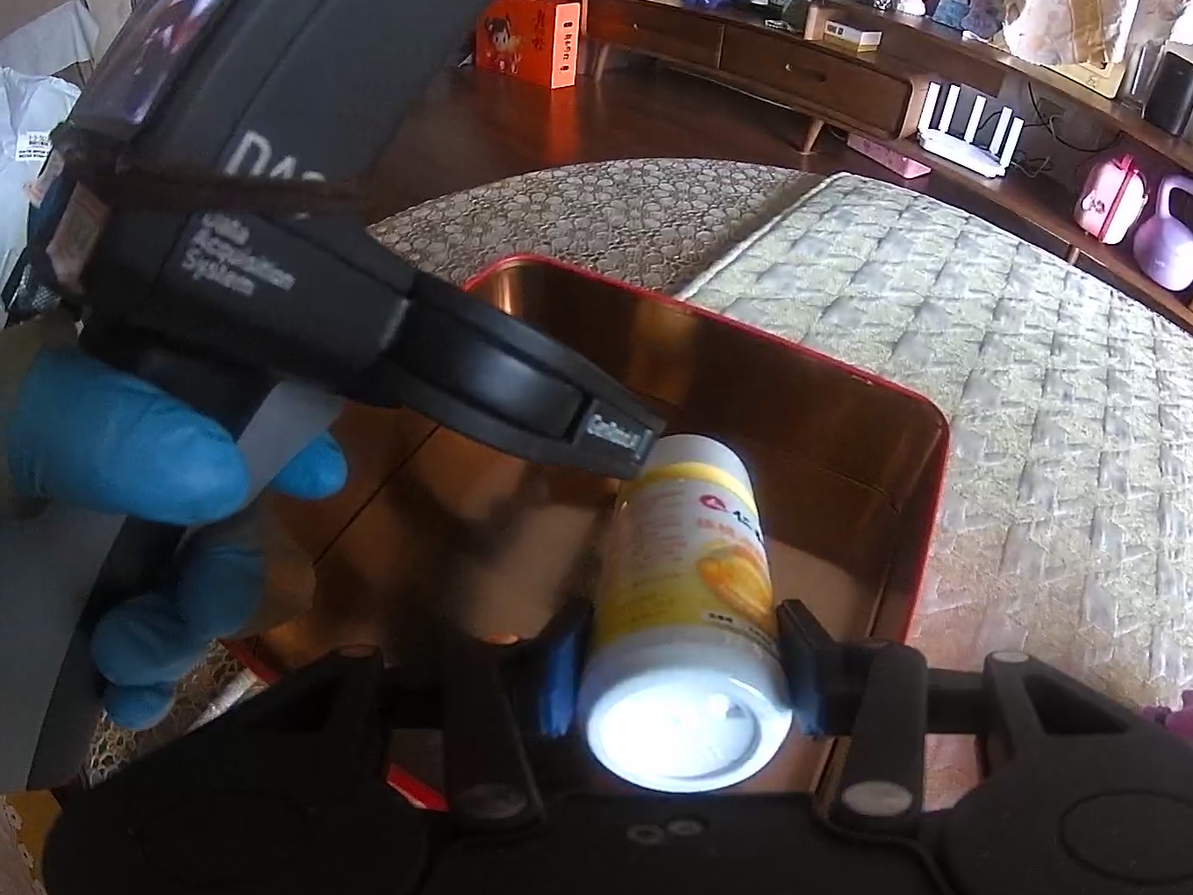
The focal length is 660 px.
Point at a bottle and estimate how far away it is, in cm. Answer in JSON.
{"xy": [683, 690], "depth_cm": 10.7}
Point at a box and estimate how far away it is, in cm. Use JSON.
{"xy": [527, 37], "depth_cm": 182.7}
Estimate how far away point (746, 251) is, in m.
0.382
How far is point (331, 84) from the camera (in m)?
0.062
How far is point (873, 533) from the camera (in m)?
0.242
